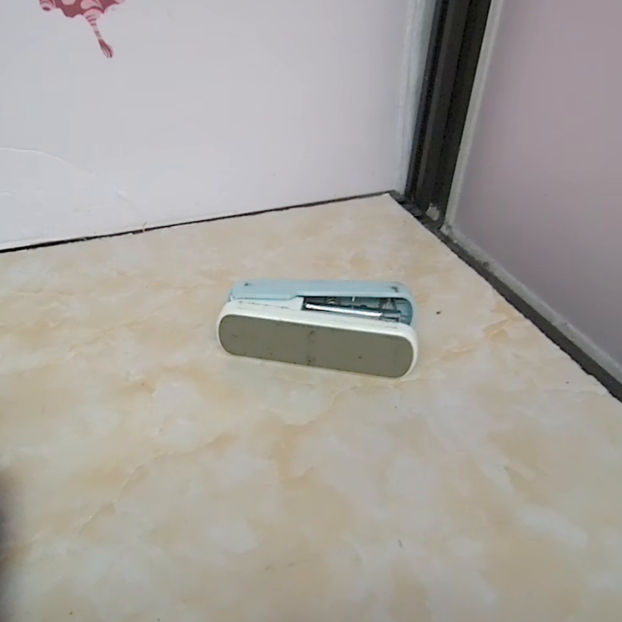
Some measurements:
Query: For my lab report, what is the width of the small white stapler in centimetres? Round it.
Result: 5 centimeters
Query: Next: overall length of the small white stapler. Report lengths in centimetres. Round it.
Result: 10 centimeters
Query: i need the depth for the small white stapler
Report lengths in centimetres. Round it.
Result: 30 centimeters
